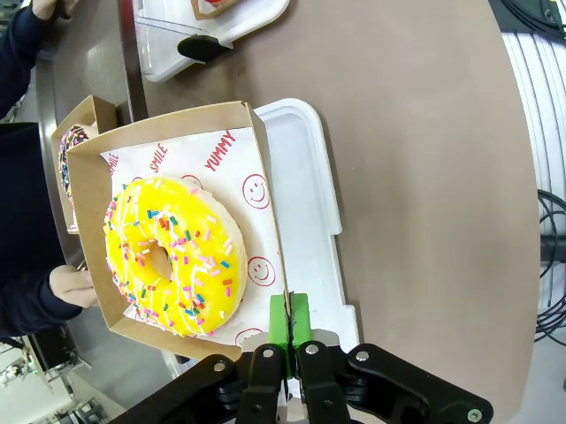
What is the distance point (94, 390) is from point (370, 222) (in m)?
5.343

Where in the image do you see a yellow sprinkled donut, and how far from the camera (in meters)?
[172,256], 0.147 meters

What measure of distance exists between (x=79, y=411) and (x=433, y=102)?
6187 mm

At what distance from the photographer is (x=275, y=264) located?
0.522 ft

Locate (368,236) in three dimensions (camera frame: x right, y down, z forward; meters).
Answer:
(0.109, 0.025, 0.398)

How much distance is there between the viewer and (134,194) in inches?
5.87

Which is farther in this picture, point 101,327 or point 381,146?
point 101,327

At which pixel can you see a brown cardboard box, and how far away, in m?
(177, 124), 0.148 m

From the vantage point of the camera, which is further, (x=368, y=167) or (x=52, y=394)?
(x=52, y=394)

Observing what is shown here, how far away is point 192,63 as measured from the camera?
0.458 m

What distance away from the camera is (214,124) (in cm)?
14.8

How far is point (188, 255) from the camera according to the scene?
0.471 ft

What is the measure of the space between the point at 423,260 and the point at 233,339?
276mm

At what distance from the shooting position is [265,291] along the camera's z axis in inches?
6.49

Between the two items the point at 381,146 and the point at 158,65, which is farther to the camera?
the point at 158,65

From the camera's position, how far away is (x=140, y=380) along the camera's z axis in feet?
9.127

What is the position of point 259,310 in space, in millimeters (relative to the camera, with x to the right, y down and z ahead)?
(-12, 52, 170)

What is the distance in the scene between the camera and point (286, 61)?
0.400 meters

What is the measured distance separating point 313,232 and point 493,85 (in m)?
0.296
